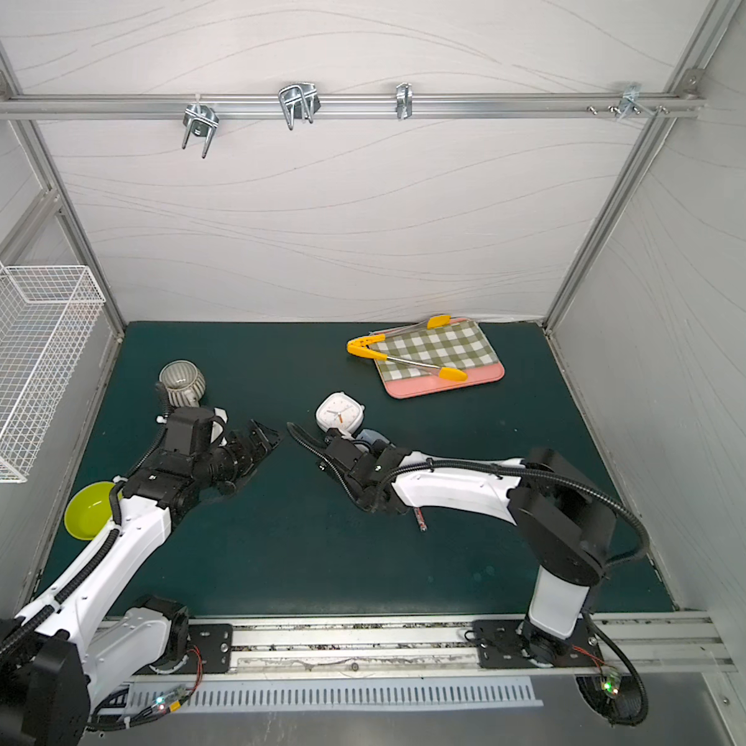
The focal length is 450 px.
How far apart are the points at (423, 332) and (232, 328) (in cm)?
51.3
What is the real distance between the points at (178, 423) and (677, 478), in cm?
72.8
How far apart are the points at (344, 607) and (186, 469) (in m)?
0.394
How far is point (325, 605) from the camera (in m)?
0.795
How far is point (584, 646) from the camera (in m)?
0.750
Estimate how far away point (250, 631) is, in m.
0.782
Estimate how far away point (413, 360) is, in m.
1.159
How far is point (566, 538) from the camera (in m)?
0.472
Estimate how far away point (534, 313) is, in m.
1.255
